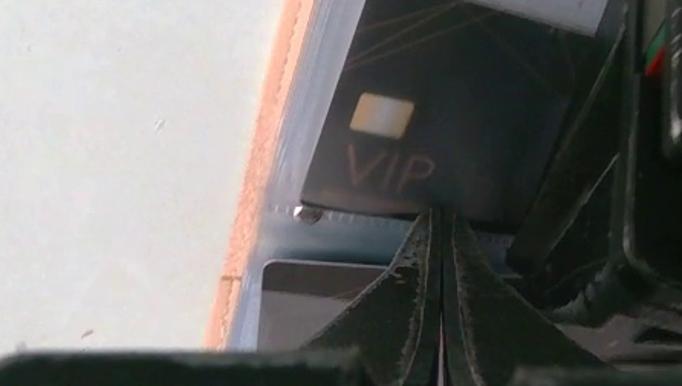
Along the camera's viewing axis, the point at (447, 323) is 0.087 m out.
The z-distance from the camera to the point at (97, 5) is 0.130 m.
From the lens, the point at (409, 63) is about 0.123 m away.
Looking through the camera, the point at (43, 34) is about 0.131 m away.
